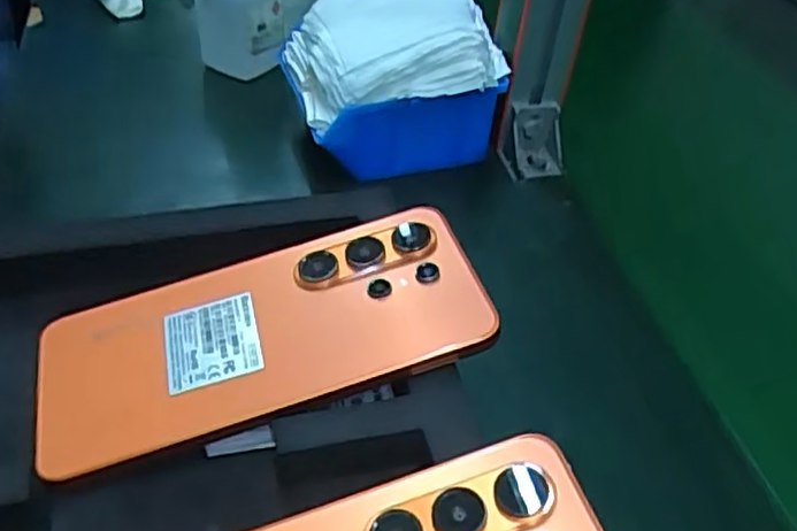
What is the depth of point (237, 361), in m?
0.28
